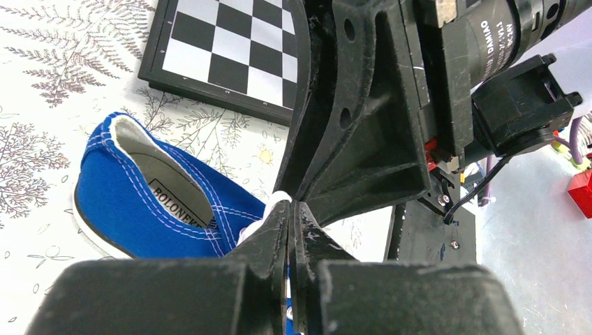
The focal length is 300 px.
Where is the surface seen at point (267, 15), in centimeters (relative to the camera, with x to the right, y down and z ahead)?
(-3.3, -17.1, 32.8)

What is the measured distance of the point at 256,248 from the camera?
8.6 cm

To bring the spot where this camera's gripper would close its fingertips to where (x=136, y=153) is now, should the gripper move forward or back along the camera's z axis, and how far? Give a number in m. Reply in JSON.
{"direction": "forward", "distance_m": 0.020}

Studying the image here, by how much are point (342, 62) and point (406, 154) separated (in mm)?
58

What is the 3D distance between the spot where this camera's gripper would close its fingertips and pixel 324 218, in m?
0.021

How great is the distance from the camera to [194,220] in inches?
7.99

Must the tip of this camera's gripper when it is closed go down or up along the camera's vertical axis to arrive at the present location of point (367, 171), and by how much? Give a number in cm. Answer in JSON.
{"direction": "up", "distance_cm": 1.8}

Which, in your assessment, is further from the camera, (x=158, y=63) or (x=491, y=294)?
(x=158, y=63)

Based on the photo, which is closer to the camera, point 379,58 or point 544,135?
point 379,58

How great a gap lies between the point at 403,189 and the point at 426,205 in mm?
226

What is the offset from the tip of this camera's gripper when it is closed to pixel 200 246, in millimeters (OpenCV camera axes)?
(-51, 22, 14)

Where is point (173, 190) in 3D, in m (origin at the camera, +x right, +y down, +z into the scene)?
(-0.084, 0.014, 0.202)

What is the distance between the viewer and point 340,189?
6.01 inches

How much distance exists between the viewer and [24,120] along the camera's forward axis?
19.4 cm

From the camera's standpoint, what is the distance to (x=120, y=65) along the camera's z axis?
24.3 cm

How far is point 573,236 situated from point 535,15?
1.963ft

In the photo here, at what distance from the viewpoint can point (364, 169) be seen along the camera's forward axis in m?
0.151

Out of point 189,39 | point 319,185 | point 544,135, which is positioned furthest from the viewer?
point 544,135

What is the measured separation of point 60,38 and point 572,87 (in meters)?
0.443

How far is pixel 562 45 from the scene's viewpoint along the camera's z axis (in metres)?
0.288

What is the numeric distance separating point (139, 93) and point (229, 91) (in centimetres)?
7.1

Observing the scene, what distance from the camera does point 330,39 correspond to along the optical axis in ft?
0.443

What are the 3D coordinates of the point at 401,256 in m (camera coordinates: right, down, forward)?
(0.107, 0.088, 0.308)

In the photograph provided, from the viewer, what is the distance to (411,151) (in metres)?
0.142

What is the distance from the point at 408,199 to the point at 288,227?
0.256ft

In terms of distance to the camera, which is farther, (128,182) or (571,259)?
(571,259)

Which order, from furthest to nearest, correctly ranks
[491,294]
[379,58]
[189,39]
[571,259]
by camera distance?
[571,259] > [189,39] > [379,58] > [491,294]
